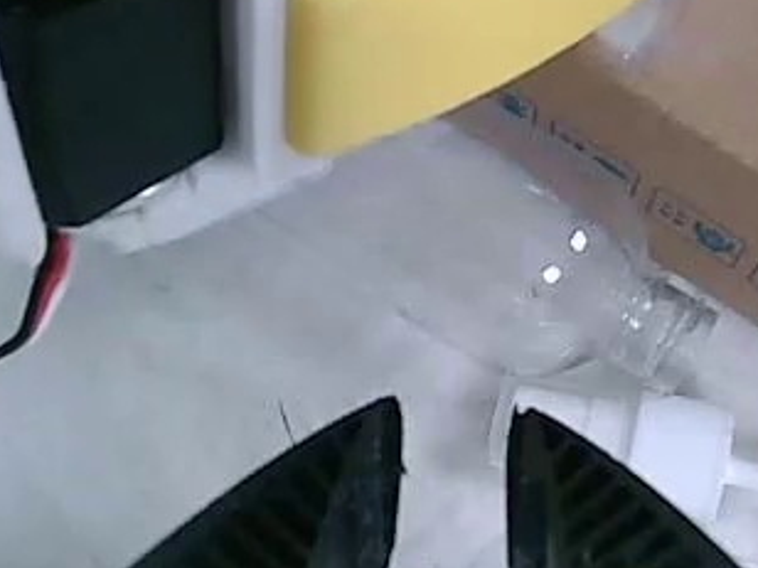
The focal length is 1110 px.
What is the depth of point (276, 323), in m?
0.223
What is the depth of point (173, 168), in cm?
11.8
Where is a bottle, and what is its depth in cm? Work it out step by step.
Pixel: (429, 220)
Edges: (447, 340), (538, 182)
Apparent size = √((538 - 447)² + (340 - 182)²) = 182 px
True size ≈ 3.9 cm
Depth = focal length × true size / apparent size = 1110 × 3.9 / 182 = 23.8 cm
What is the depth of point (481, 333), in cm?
22.3
